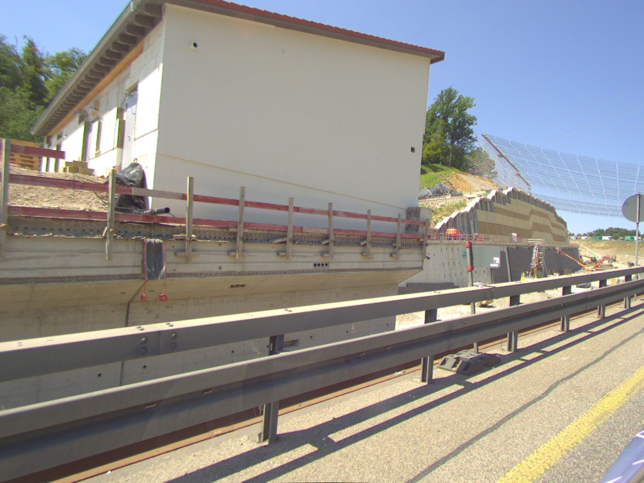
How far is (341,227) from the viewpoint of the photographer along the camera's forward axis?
1300cm

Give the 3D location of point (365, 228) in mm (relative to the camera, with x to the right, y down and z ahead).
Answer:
(1512, -450, 13736)

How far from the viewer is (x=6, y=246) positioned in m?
6.97

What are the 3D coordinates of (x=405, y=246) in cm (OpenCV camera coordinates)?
(297, 16, 1424)

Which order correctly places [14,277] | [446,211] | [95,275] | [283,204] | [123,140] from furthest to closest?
[446,211] → [123,140] → [283,204] → [95,275] → [14,277]

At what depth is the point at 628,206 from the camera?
1106 centimetres

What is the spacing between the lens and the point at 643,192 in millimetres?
10801

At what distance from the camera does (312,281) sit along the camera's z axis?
12.1 m

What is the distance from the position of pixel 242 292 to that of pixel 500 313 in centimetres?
3683

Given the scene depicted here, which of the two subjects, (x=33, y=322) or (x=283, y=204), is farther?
(x=283, y=204)

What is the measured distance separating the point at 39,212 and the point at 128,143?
465 centimetres

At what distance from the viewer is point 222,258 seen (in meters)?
9.64

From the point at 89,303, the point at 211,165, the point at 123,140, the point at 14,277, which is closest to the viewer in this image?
the point at 14,277

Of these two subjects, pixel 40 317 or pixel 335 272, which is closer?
pixel 40 317

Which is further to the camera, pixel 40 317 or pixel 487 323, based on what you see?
pixel 487 323

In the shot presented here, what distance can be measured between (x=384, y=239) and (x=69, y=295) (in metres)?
9.10

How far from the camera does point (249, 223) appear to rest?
32.7 ft

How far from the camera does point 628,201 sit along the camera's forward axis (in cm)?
1103

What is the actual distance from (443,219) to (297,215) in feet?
212

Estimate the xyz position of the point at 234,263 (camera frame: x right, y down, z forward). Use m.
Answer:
(-2.14, 0.52, 9.86)

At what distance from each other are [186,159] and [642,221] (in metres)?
12.2

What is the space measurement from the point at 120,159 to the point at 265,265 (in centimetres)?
534

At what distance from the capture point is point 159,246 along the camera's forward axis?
27.7 ft
